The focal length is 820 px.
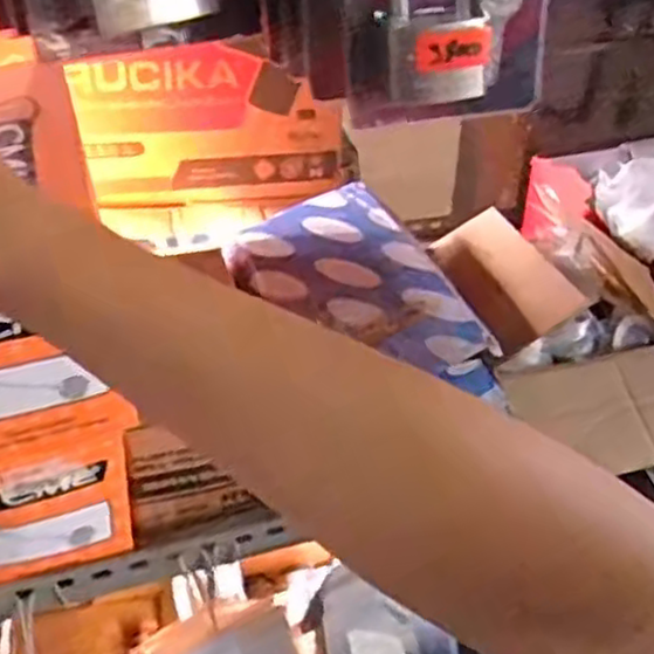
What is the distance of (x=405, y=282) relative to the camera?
711 mm

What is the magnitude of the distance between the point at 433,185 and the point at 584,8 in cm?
38.7

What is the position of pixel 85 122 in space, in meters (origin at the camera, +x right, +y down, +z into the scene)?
(-0.278, -0.239, 0.967)

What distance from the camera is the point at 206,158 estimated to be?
1.027 metres

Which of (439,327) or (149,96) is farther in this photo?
(149,96)

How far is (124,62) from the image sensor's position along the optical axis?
3.095 ft

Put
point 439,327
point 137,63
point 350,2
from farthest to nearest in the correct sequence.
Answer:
point 137,63 > point 439,327 > point 350,2

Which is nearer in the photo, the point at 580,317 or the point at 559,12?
the point at 580,317

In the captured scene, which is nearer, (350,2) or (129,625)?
(350,2)

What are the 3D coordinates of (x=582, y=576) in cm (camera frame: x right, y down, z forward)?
(7.8, 7.5, 25.2)

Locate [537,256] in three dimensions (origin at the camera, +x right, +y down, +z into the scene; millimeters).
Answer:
(204, -68, 776)

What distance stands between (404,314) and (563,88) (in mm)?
507

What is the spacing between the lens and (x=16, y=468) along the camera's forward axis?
55.3 centimetres

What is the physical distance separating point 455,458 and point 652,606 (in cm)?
7.1

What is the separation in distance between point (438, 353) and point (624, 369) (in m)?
0.207

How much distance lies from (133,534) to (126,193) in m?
0.506

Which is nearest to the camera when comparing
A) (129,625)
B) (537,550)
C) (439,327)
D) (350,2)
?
(537,550)

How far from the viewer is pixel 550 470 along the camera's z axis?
0.856 feet

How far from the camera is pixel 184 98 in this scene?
98.0cm

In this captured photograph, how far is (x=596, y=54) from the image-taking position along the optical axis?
3.226ft

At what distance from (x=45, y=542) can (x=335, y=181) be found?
0.629 m

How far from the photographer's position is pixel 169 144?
3.299ft

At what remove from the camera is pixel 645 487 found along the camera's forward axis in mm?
724
